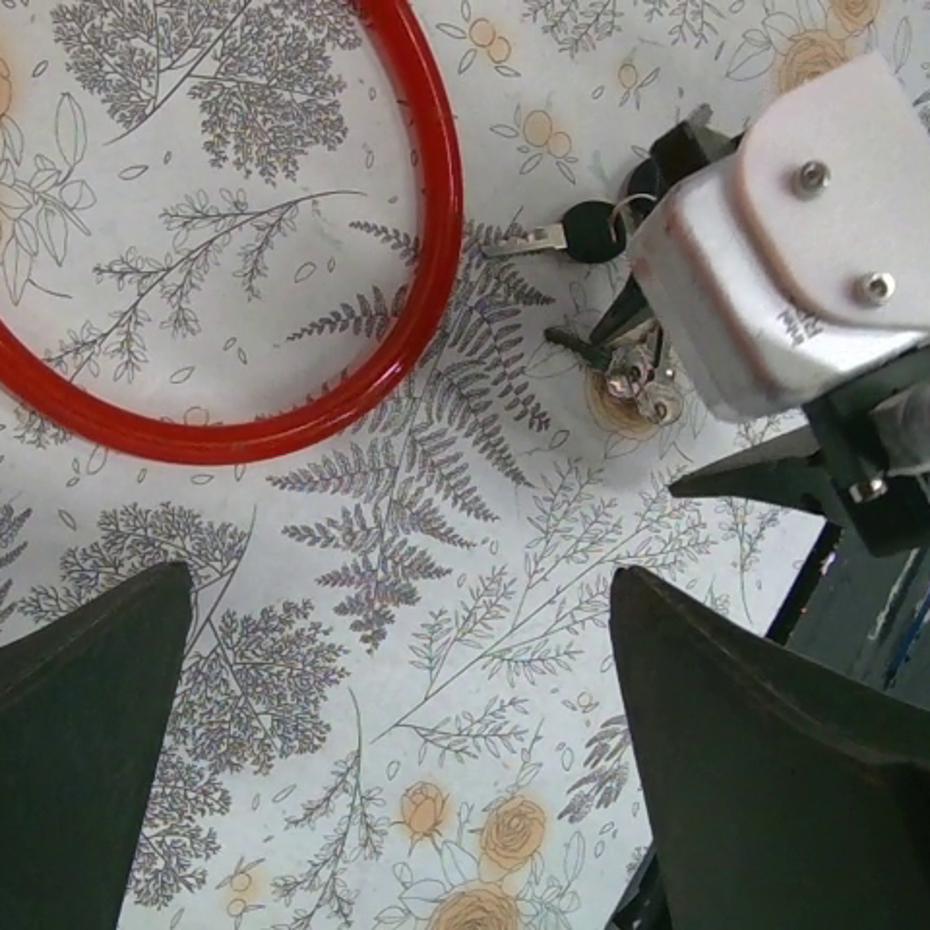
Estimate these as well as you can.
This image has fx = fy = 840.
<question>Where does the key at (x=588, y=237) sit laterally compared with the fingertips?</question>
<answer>Around 2.5 inches to the right.</answer>
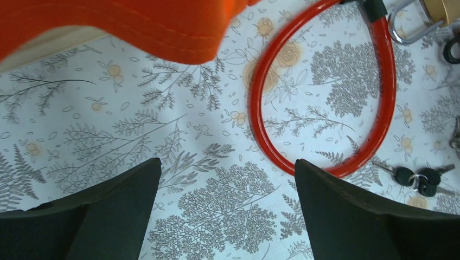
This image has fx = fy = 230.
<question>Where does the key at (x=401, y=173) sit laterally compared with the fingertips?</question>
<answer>Around 8.2 inches to the right.</answer>
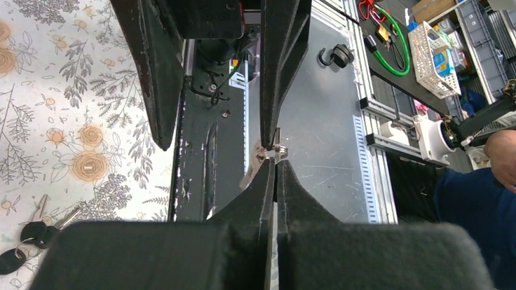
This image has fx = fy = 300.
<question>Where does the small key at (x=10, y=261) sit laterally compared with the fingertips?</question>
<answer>Around 11.0 inches to the left.</answer>
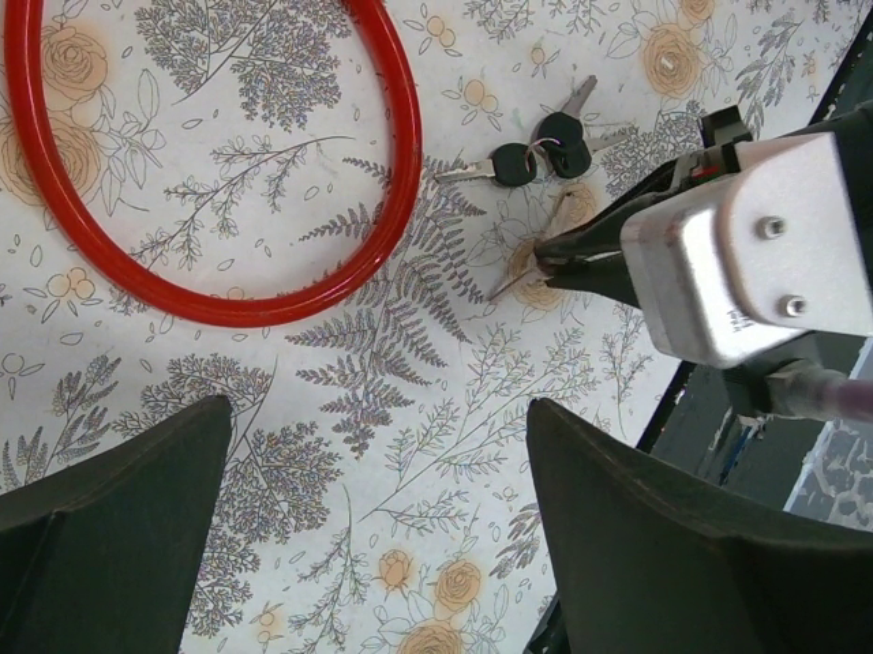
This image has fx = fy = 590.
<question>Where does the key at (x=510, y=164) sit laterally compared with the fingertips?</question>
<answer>Around 2.5 inches to the right.</answer>
